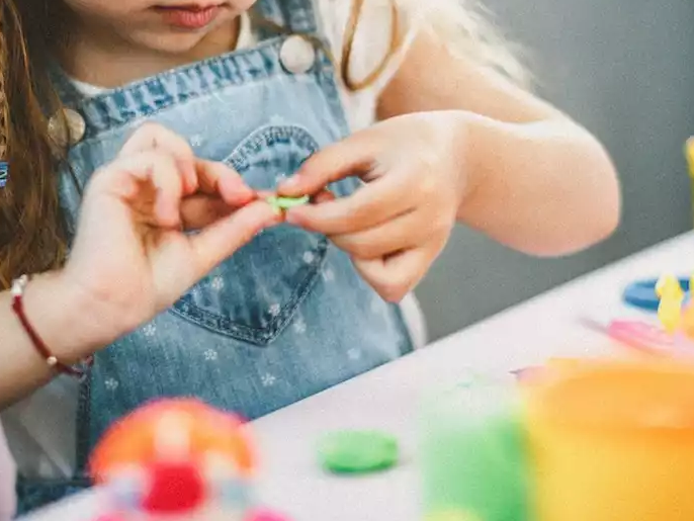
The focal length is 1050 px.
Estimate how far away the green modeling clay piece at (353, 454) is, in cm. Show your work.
Endpoints: (318, 451), (399, 451)
Actual size ≈ 3.2 cm
Size in the image = 399 - 318 = 81 px
Depth = focal length * actual size / size in the image = 1050 * 3.2 / 81 = 41.5 cm
